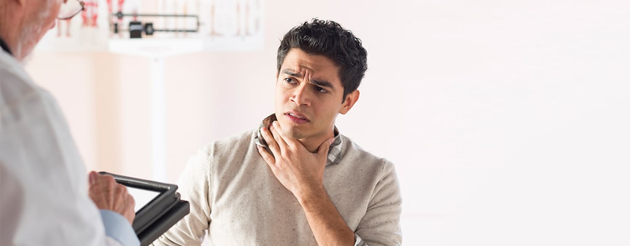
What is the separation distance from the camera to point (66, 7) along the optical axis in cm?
109

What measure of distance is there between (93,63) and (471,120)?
2.29 meters

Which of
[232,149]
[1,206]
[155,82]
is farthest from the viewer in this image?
[155,82]

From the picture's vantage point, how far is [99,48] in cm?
354

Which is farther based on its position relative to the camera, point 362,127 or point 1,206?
point 362,127

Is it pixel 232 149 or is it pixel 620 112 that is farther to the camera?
pixel 620 112

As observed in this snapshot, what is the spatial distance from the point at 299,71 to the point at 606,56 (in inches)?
108

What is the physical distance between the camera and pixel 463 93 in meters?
3.82

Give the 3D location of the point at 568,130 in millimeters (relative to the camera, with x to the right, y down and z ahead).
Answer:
(1514, 42, 3785)

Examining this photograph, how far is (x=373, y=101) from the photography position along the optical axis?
3.84 meters

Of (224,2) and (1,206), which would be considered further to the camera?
(224,2)

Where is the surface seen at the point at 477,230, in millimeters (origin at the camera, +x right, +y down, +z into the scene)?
(1013, 672, 3949)

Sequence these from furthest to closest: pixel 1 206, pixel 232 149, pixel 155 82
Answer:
pixel 155 82 > pixel 232 149 > pixel 1 206

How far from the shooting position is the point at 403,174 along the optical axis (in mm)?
3959

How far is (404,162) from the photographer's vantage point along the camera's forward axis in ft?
12.9

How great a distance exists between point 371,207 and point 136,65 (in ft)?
8.40

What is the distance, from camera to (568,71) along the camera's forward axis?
12.3ft

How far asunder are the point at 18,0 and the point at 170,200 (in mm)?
441

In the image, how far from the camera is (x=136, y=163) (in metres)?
3.95

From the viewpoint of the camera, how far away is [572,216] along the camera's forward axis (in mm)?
3855

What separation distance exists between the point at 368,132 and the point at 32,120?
3170 mm

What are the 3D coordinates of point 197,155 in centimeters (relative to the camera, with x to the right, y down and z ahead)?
(-30, 9, 164)

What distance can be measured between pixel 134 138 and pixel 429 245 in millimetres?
1923
